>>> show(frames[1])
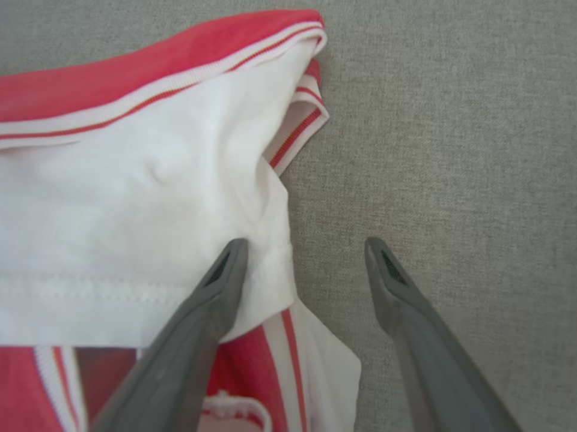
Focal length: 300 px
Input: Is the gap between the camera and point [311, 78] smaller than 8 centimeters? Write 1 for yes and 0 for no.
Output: 0
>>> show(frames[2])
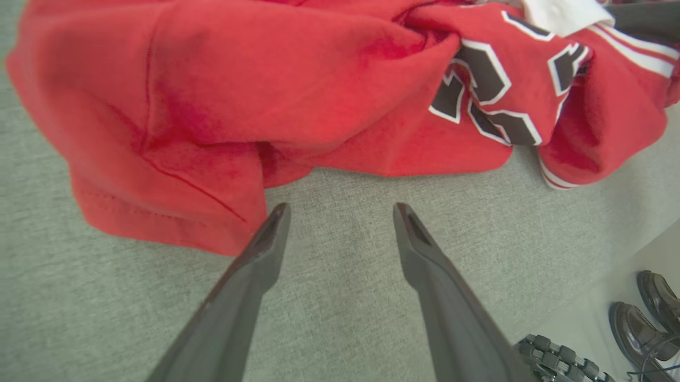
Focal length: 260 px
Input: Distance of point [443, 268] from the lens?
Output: 7.1 centimeters
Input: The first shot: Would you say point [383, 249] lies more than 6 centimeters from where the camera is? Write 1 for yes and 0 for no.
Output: 1
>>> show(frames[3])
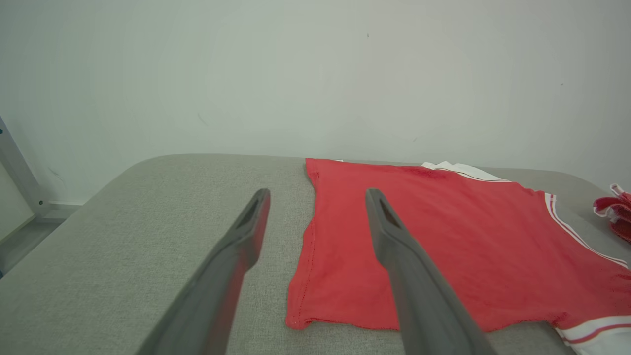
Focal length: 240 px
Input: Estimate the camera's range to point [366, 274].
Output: 24.3 centimeters
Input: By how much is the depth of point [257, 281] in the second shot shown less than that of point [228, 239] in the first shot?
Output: 2.7 centimeters
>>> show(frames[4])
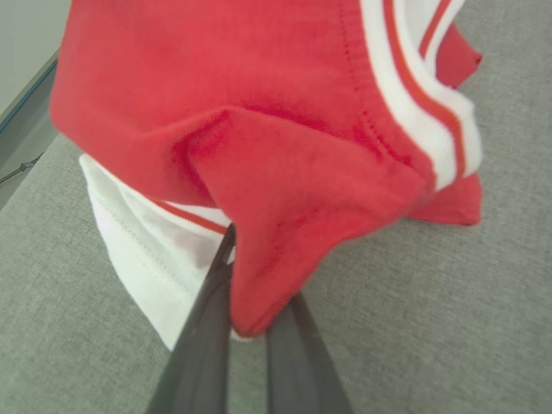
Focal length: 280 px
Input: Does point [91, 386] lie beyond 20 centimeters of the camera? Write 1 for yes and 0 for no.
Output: 0
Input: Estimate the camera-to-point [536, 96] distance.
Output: 11.2 centimeters
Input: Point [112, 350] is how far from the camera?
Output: 9.7 centimeters
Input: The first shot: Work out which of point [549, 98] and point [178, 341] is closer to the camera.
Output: point [178, 341]
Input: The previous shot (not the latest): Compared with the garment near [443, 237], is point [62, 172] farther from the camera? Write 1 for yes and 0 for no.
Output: 1
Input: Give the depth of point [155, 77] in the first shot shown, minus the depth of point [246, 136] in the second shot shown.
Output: 3.3 centimeters
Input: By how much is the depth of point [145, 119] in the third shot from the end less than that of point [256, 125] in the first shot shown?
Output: 2.8 centimeters
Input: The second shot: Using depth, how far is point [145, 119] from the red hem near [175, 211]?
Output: 3.4 centimeters
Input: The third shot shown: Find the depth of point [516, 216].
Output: 34.5 centimeters
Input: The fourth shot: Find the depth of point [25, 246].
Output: 11.6 centimeters
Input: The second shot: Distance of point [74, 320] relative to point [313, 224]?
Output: 9.5 centimeters
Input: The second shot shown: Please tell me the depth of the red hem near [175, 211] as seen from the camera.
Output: 9.3 centimeters
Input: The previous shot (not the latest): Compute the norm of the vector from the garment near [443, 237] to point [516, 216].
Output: 14.7 centimeters
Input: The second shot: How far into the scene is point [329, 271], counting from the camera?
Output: 12.0 centimeters
